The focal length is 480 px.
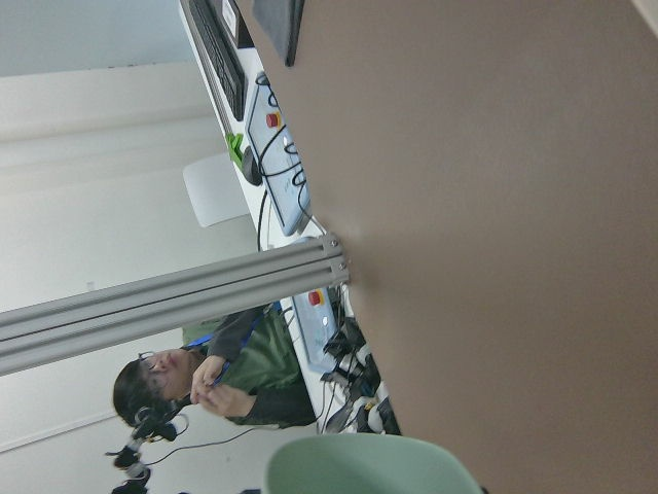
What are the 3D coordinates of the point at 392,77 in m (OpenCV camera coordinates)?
(0.060, -0.166, 0.460)

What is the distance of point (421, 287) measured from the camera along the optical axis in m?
0.50

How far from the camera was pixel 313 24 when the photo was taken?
0.58m

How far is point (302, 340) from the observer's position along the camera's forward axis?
1168mm

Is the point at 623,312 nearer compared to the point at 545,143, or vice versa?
the point at 623,312

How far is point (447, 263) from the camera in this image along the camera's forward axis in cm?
44.8

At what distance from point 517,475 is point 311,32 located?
53.1 centimetres

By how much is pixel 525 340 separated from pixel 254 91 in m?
0.82

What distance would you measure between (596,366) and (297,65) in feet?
1.69

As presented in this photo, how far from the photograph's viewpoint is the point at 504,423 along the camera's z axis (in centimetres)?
42.4

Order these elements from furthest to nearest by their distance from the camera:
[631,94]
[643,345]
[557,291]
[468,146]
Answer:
[468,146] → [557,291] → [643,345] → [631,94]

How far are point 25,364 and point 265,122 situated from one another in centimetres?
65.7

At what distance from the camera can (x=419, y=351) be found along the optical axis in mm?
528

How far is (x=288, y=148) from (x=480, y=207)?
23.63 inches

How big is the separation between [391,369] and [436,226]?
22.6cm

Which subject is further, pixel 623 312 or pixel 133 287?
pixel 133 287

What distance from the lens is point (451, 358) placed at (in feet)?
1.56

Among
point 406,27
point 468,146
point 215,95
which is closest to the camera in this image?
point 468,146

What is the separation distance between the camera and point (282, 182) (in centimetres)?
103.7

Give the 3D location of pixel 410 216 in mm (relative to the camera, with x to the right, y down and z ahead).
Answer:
(83, -34, 486)

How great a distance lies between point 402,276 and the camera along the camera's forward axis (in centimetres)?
52.7

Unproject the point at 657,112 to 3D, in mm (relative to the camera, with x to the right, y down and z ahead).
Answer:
(175, -73, 254)
